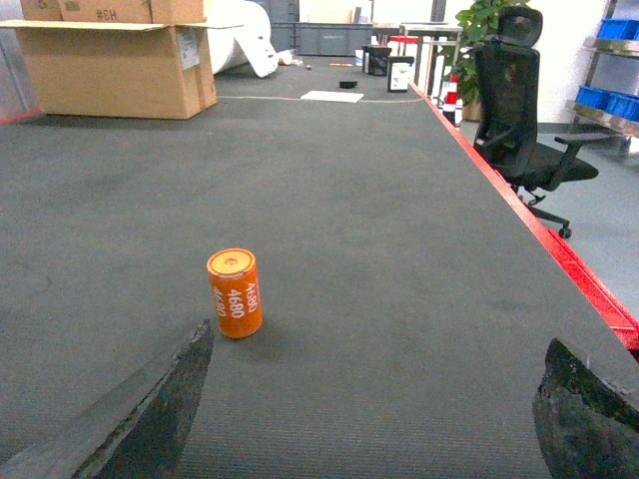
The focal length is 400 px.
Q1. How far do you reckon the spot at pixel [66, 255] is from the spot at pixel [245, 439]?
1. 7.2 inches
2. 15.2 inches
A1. 2

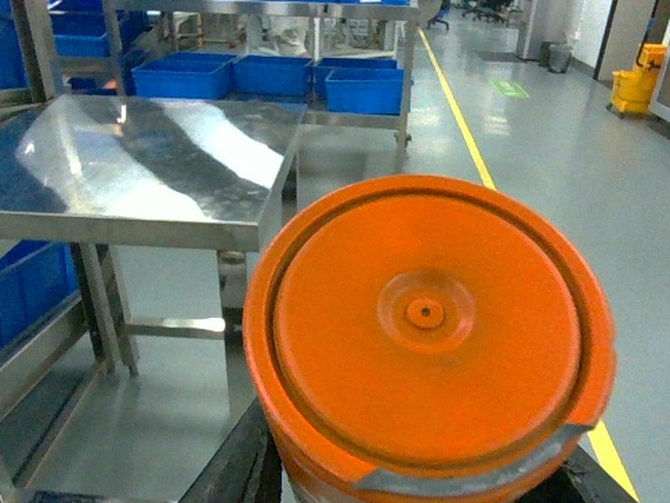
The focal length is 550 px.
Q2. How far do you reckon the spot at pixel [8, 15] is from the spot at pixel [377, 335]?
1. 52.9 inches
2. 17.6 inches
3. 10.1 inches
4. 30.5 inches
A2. 1

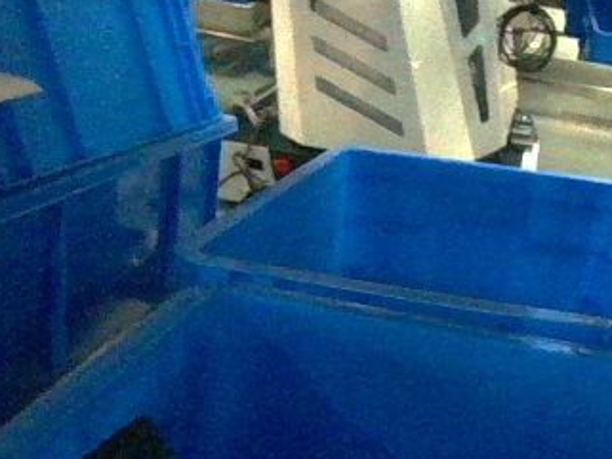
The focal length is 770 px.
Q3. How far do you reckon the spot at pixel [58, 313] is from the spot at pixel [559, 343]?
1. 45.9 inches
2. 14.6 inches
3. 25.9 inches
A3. 2

